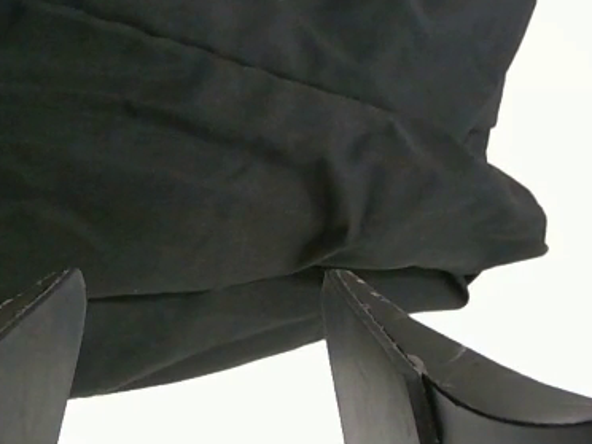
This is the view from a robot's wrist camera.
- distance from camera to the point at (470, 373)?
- 87 mm
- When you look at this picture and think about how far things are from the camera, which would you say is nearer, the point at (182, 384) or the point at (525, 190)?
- The point at (182, 384)
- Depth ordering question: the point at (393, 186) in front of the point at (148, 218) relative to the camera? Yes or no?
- No
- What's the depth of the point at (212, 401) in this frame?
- 251 mm
